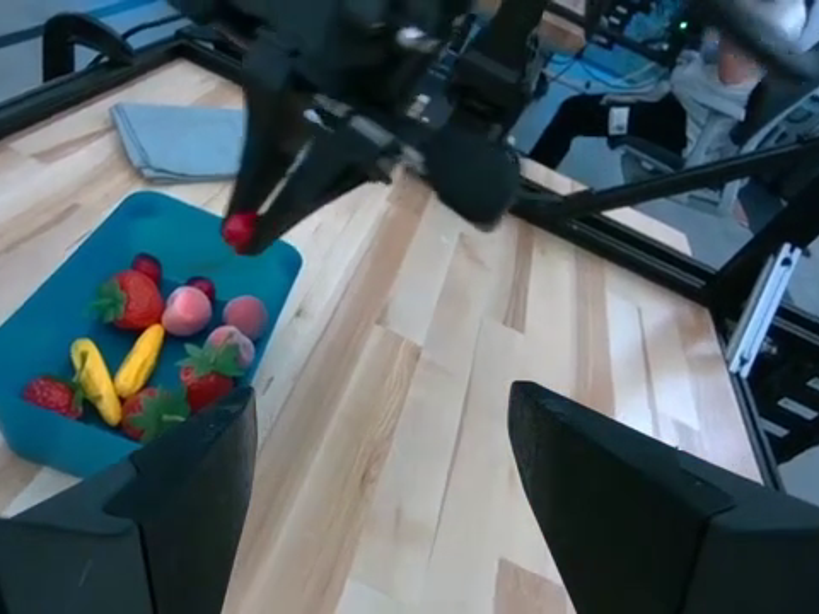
If the red strawberry at (128, 304) is the target, which direction of camera turn would correct the aim, right or left?
=> left
Stitching this image onto the right end of a panorama, would the red strawberry at (128, 304) sit nearer the stitch line than the far edge?
=> yes
